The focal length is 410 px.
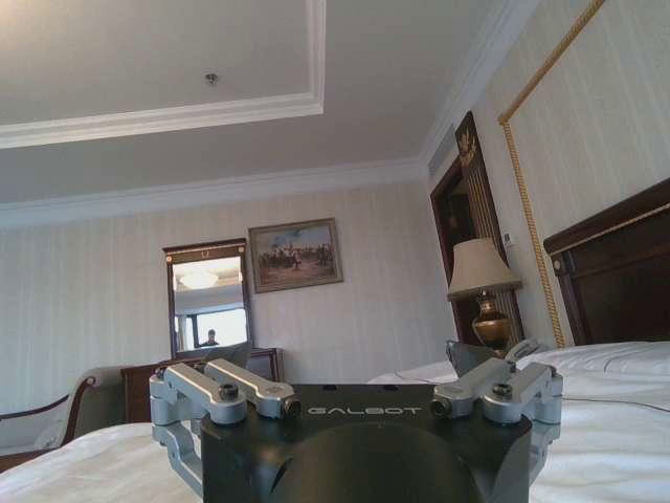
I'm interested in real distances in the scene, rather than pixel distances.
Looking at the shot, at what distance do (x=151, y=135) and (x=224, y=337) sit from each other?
1707mm

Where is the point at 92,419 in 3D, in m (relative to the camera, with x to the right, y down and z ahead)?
(-1.647, 1.149, 2.817)

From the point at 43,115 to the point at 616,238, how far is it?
3.36 meters

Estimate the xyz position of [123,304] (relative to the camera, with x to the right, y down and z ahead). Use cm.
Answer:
(-179.9, 43.8, 354.1)

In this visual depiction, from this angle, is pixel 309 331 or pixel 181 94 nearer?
pixel 181 94

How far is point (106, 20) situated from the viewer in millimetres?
2085

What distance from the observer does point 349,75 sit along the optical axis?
8.614ft

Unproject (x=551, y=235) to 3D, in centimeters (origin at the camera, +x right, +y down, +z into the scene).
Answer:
(110.4, -9.4, 204.2)

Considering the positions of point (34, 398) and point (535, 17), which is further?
point (34, 398)

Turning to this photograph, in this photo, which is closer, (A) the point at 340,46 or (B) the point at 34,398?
(A) the point at 340,46

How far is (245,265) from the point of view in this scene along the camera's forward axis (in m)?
3.65

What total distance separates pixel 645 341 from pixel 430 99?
7.051 feet

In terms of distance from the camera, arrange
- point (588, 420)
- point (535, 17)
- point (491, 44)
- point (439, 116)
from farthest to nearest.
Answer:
1. point (439, 116)
2. point (491, 44)
3. point (535, 17)
4. point (588, 420)

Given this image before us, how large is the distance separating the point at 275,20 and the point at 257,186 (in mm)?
1753

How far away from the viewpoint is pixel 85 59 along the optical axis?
7.587 ft

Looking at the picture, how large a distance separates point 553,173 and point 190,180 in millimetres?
2935

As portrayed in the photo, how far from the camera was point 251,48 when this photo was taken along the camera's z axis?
242.5 cm

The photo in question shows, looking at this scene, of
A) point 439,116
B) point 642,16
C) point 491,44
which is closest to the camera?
point 642,16

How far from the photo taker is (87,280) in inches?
140.84

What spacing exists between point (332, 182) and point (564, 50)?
91.70 inches

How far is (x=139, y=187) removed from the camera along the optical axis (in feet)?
12.08

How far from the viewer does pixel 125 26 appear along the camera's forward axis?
2145 millimetres

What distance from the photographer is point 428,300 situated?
3.65 m
